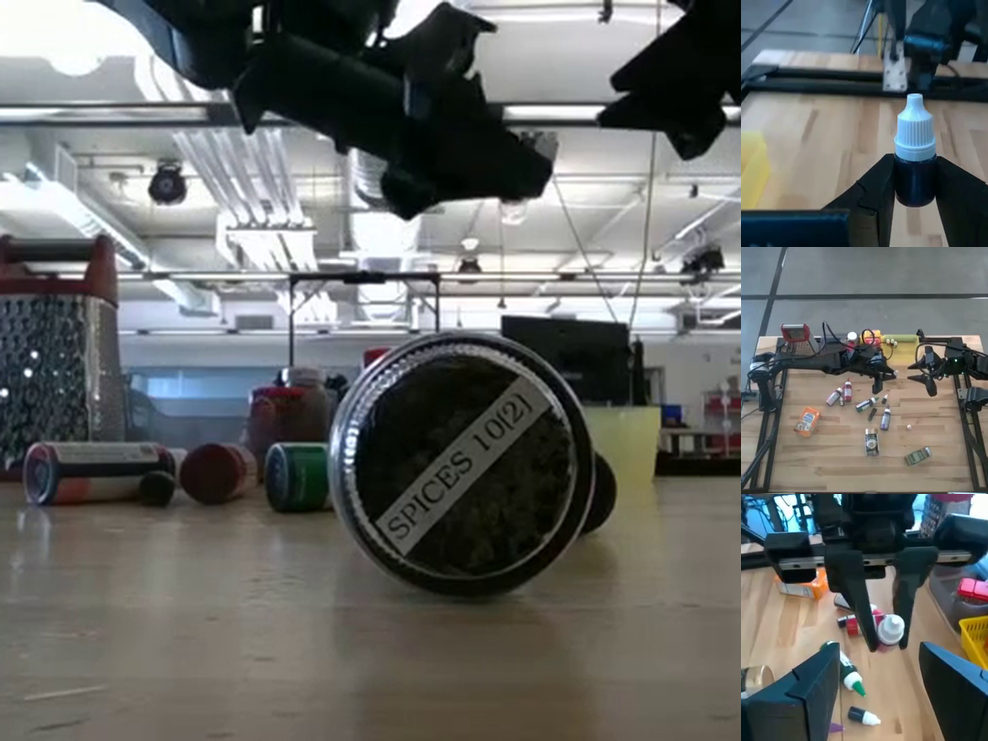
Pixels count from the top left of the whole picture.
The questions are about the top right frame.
The white cap at 914,129 sits 8.4 cm from the camera.
A gripper closing on the small dark dropper bottle at 914,168 needs an opening of about 1.6 cm.
The small dark dropper bottle at 914,168 lies at a distance from the white cap at 914,129 of about 1.6 cm.
End to end, the small dark dropper bottle at 914,168 spans about 4.6 cm.
